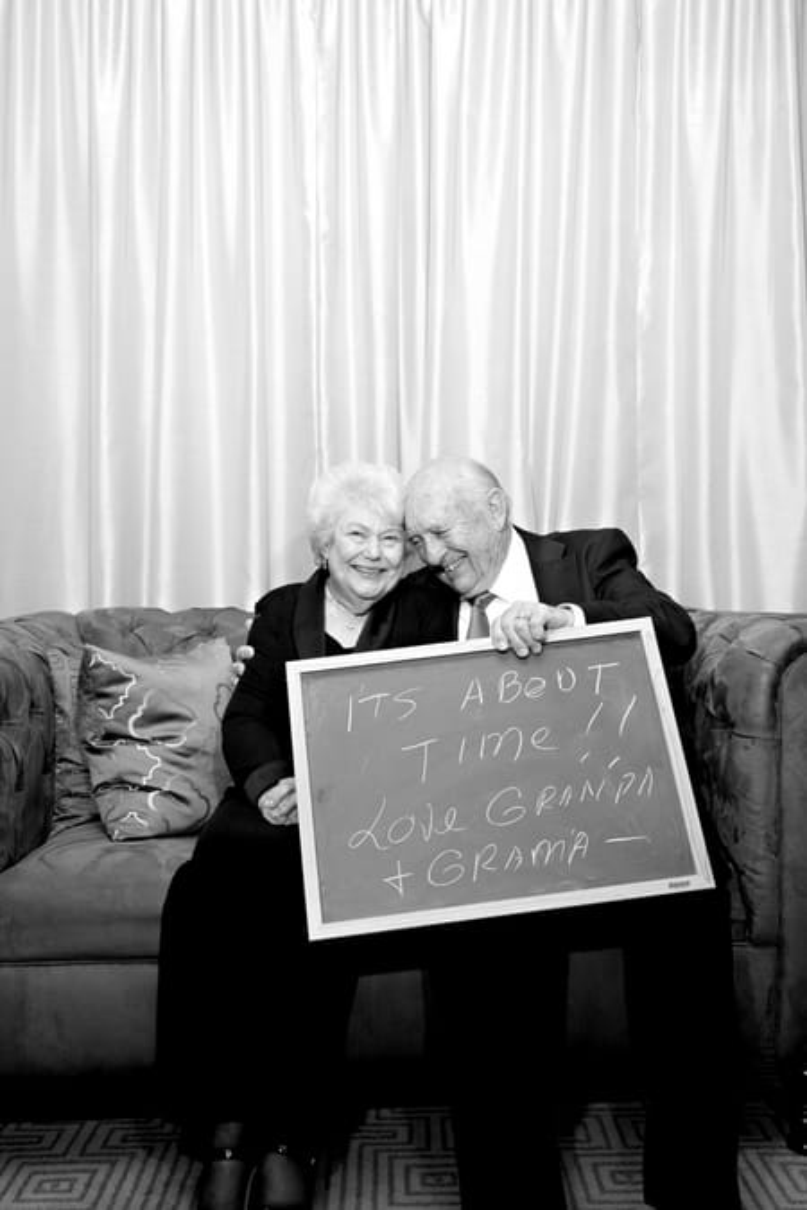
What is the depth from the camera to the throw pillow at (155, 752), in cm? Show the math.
Edges: (155, 656), (155, 839)
Physical span parallel to the image plane ≈ 33.2 cm
Span in pixels = 839 - 656 = 183 px
Focal length ≈ 1140 px
Depth = focal length * physical span / span in pixels = 1140 * 33.2 / 183 = 206.8 cm
